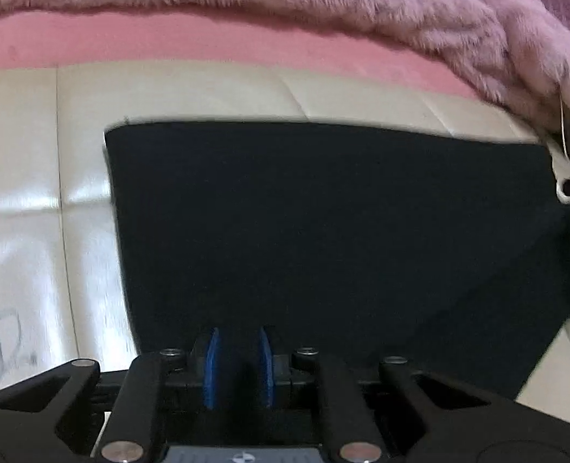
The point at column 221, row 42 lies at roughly 36.1 centimeters from the camera.
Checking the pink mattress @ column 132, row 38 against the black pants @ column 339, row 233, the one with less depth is the black pants.
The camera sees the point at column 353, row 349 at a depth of 20.3 centimeters.
